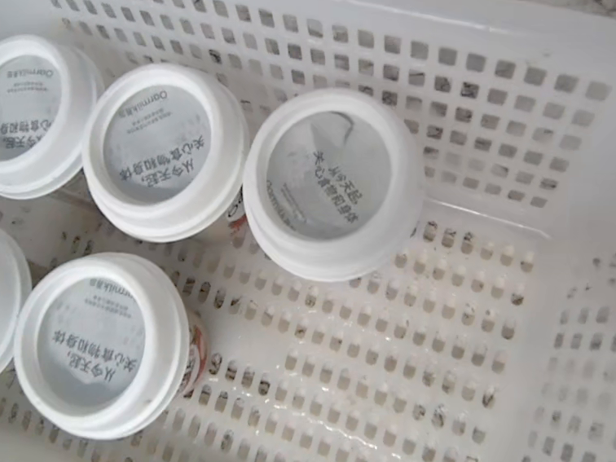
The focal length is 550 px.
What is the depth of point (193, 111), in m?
0.224
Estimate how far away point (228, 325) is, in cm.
28.7
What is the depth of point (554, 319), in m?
0.252
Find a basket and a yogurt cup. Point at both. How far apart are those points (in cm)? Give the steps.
Basket: pixel (439, 410), depth ≈ 26.2 cm
Yogurt cup: pixel (331, 182), depth ≈ 20.7 cm
Difference in the image plane ≈ 10.9 cm
Depth difference = 26.2 − 20.7 = 5.5 cm
Distance = √(difference in the image plane² + depth difference²) = √(10.9² + 5.5²) = 12.2 cm
